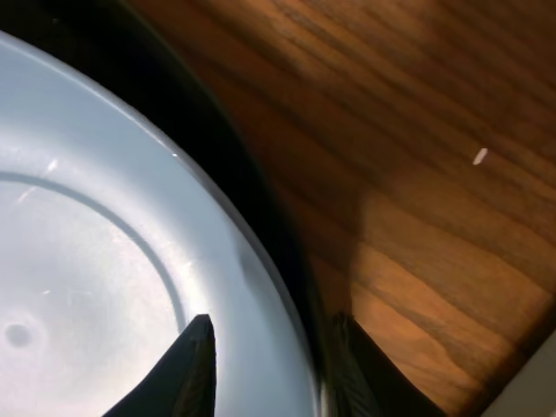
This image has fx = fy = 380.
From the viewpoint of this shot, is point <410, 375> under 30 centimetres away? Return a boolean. true
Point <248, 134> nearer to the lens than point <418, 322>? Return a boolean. true
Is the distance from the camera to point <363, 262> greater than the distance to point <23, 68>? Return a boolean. true
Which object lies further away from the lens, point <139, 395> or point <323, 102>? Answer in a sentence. It would be point <323, 102>.
